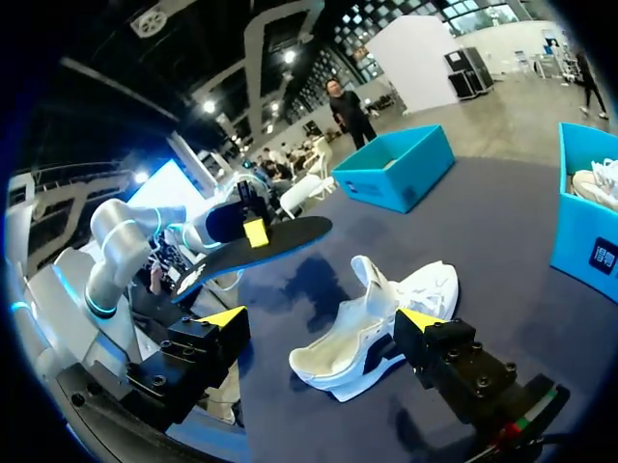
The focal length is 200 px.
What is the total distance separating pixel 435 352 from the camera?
0.201 feet

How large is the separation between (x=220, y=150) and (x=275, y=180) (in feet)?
14.693

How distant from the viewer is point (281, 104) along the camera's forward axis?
6.556m

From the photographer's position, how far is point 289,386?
0.329 m

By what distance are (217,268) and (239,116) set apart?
798.5 cm

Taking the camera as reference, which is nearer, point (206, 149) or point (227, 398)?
point (227, 398)

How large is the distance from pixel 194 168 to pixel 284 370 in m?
7.257

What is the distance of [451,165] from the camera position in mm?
546

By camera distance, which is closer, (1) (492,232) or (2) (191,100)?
(1) (492,232)

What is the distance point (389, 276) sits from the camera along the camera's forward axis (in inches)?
16.23

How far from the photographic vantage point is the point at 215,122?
19.069 feet

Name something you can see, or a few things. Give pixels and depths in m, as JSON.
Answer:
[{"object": "insole", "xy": [266, 246], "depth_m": 0.241}, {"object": "shoe", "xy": [381, 322], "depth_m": 0.224}]

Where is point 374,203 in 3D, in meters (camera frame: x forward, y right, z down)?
(0.663, 0.174, -0.114)

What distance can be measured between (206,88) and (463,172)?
7264 mm

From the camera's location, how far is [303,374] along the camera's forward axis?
0.728ft

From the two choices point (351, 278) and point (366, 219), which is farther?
point (366, 219)

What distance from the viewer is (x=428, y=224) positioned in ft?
1.462

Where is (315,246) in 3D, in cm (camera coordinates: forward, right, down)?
(72.1, -2.6, 3.4)
